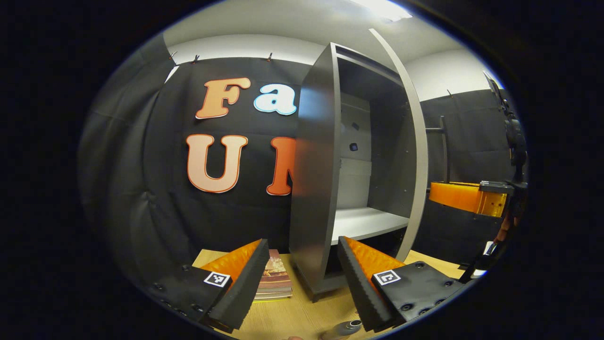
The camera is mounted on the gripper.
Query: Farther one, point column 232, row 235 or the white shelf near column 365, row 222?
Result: Point column 232, row 235 lies farther out.
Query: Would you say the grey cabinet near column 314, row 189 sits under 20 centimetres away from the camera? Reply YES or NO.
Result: NO
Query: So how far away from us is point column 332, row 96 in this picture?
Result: Point column 332, row 96 sits about 29.7 centimetres away.
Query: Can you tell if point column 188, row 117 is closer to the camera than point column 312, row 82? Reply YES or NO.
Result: NO
